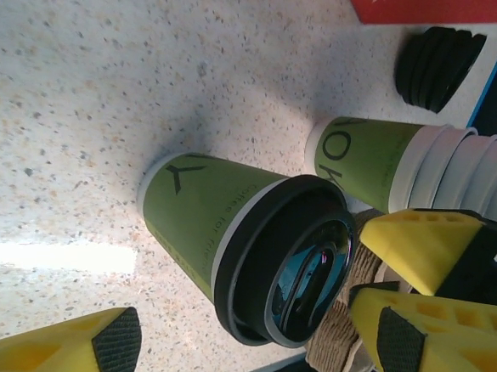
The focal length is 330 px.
How far should the end effector advance along its axis to be level with the cup at x=207, y=224, in millimetres? Number only.
63
Should you shift left or right to be lined up with the cup at x=207, y=224?
left
